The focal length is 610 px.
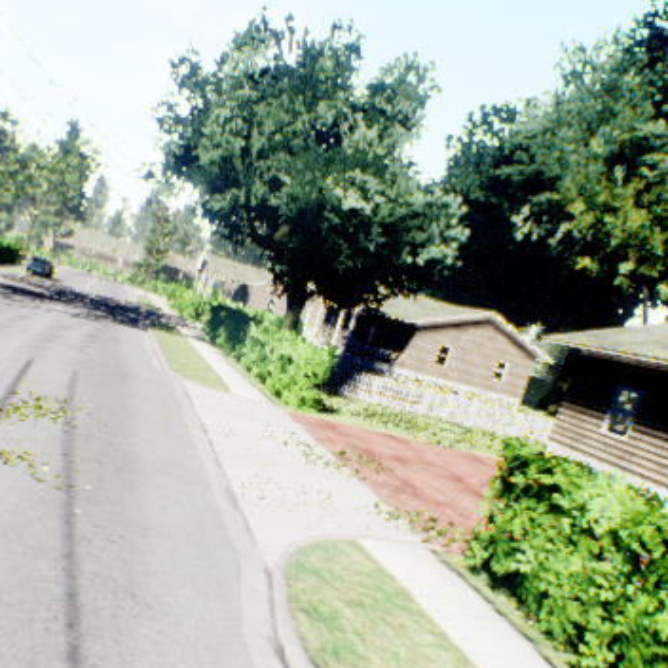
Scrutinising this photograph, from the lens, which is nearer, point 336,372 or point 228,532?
point 228,532

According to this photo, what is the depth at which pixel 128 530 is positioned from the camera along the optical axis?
6.91 meters

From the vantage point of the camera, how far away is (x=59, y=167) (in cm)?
7089

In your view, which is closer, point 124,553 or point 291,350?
point 124,553

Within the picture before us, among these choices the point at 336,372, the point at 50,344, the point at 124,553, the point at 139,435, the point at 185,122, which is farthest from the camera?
the point at 185,122

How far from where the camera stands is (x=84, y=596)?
17.1 feet

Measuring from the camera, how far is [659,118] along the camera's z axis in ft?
182

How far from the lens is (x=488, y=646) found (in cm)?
667

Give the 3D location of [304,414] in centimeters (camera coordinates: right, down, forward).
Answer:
(-104, 268, 1942)

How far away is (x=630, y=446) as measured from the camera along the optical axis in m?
19.2

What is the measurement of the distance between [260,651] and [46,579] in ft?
7.14

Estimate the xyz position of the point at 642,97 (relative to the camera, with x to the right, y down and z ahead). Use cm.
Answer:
(2379, -1801, 5470)

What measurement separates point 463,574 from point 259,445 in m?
5.66

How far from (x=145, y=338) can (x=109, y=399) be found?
1494 centimetres

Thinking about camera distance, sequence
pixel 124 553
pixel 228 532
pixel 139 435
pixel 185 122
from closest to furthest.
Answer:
pixel 124 553 → pixel 228 532 → pixel 139 435 → pixel 185 122

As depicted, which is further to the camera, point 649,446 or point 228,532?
point 649,446

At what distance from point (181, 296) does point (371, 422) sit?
37.0m

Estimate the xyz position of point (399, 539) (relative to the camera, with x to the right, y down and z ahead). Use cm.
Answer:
(100, 330, 946)

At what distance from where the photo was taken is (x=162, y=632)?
5.07m

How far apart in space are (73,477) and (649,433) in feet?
55.0

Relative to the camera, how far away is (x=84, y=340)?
70.9 ft

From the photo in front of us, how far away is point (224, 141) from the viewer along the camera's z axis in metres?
23.4

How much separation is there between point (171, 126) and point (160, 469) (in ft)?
68.1
